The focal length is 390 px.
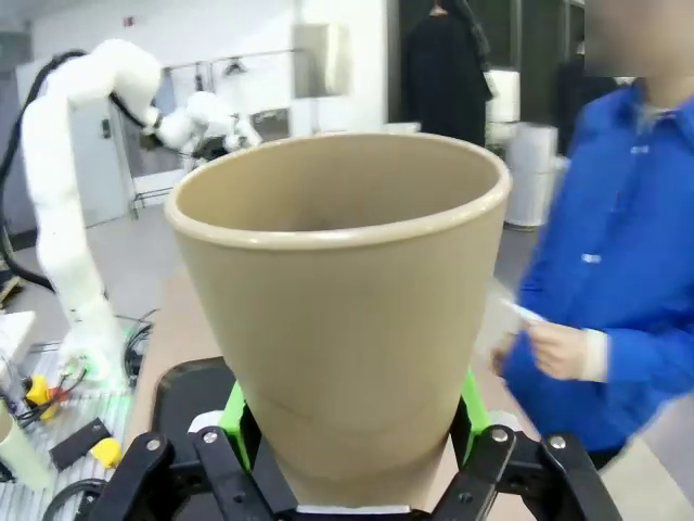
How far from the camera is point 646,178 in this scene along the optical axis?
42.0cm

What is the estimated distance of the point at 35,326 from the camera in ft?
7.131

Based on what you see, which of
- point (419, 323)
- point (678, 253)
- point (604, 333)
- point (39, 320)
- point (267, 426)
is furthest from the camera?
point (39, 320)

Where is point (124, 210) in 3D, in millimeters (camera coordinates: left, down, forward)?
(2424, -687, 3727)

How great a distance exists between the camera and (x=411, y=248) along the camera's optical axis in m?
0.061

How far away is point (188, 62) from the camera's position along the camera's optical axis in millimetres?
3283

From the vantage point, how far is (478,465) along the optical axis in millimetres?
86

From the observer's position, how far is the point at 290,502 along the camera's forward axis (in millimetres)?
424

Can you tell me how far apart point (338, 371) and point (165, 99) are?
4.085 m

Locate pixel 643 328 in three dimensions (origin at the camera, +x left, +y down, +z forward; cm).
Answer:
(-43.9, 8.1, 46.9)

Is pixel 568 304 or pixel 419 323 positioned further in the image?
pixel 568 304

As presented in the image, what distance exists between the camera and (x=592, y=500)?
2.64 inches

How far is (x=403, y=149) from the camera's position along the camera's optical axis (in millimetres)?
113

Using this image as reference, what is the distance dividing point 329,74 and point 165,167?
6.378 feet

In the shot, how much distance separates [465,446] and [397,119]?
172.83 inches

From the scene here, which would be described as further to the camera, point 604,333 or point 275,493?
point 604,333

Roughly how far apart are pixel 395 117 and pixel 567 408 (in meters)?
4.005

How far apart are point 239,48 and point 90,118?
5.483 feet

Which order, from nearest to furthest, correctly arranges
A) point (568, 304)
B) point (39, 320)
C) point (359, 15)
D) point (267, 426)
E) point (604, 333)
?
point (267, 426), point (604, 333), point (568, 304), point (39, 320), point (359, 15)

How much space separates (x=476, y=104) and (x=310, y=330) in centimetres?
222.4

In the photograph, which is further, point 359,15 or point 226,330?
point 359,15

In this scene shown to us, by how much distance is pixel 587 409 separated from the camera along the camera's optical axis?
0.550 metres

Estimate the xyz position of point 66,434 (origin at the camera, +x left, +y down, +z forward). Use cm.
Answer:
(60.7, 34.4, 63.9)
